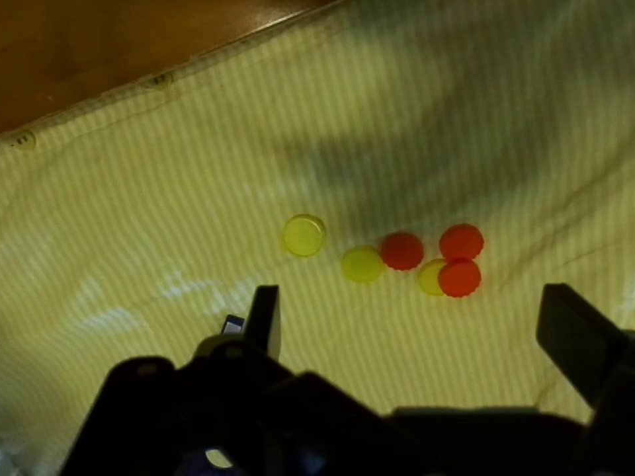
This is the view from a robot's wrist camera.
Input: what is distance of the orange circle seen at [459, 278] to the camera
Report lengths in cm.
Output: 37.3 cm
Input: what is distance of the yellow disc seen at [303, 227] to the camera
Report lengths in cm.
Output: 35.7 cm
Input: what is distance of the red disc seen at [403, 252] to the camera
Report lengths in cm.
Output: 36.7 cm
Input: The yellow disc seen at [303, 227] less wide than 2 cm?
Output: no
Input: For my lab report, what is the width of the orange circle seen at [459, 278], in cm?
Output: 3.2 cm
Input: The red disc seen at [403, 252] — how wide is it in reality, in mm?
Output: 32 mm
